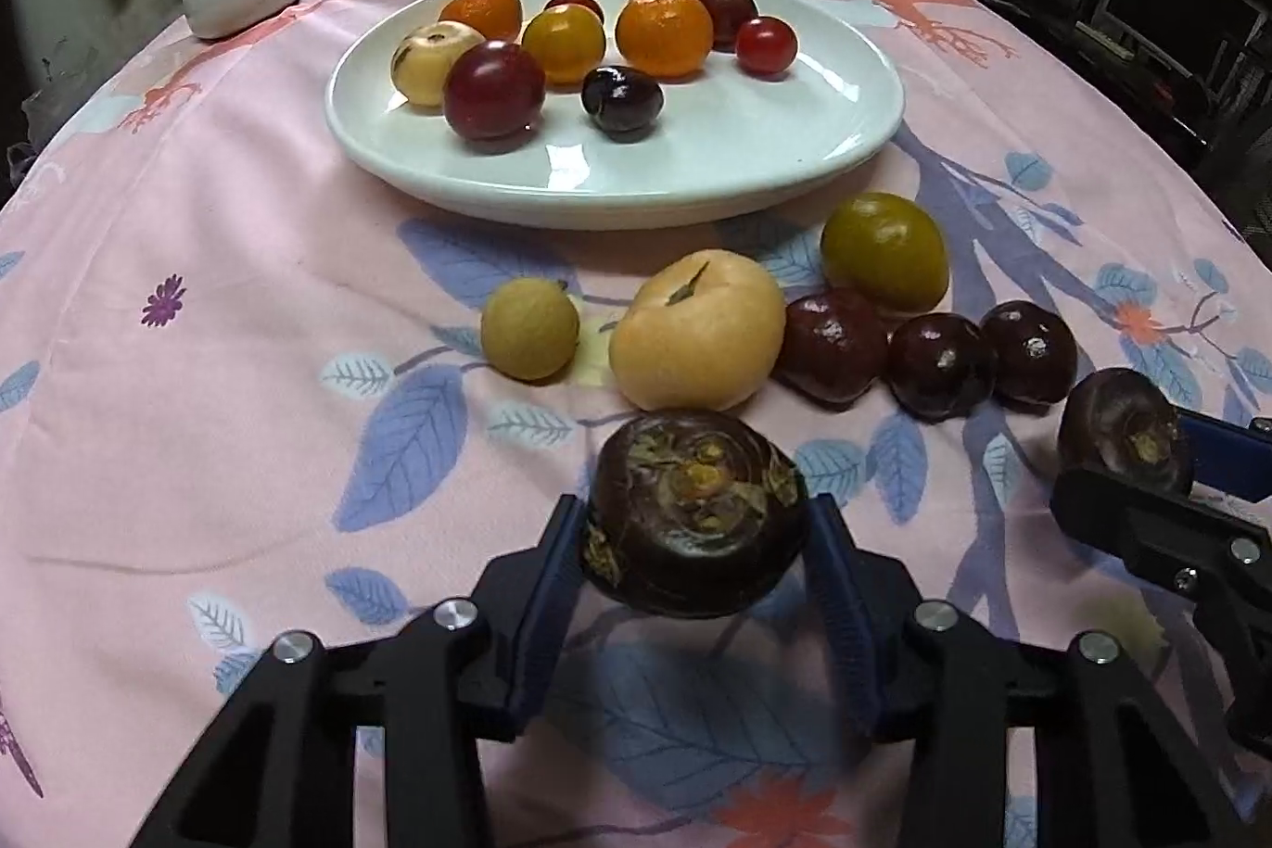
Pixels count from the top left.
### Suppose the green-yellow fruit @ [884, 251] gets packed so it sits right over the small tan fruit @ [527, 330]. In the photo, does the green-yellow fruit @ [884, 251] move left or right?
left

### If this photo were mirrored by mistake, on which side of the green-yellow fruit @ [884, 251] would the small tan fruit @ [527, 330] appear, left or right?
right

